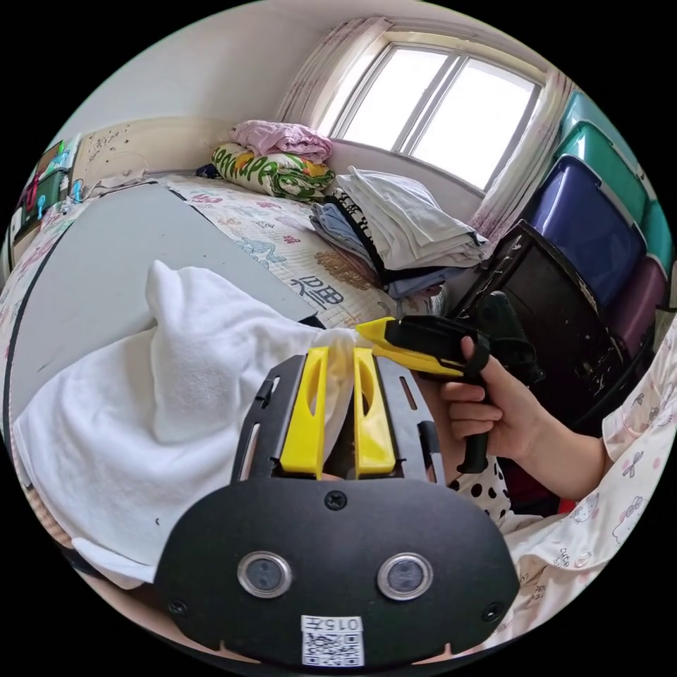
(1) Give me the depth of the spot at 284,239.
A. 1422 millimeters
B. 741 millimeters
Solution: B
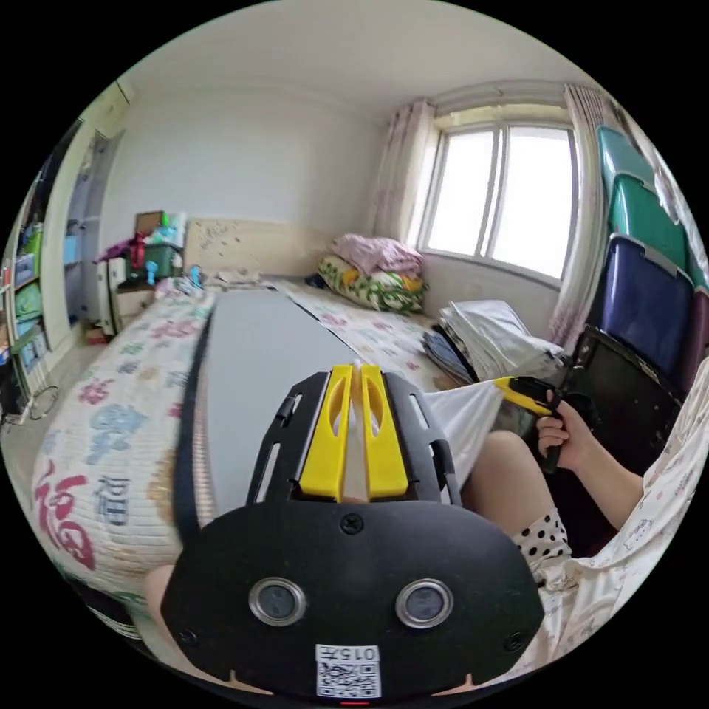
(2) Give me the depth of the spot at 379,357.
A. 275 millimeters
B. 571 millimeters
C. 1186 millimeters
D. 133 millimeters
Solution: C
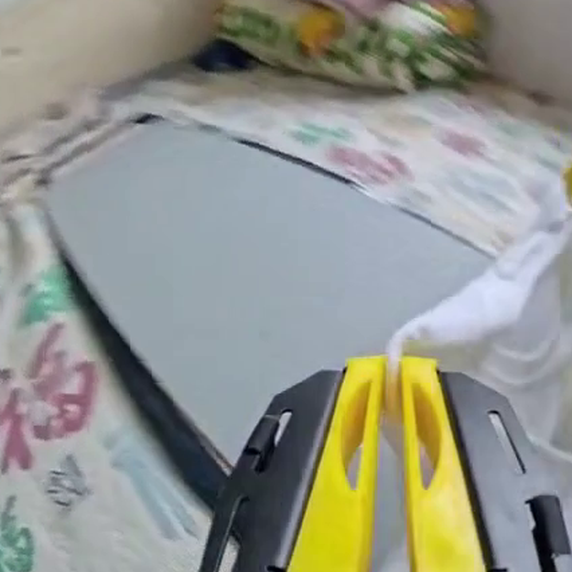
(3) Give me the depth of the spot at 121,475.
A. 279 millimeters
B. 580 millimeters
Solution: B
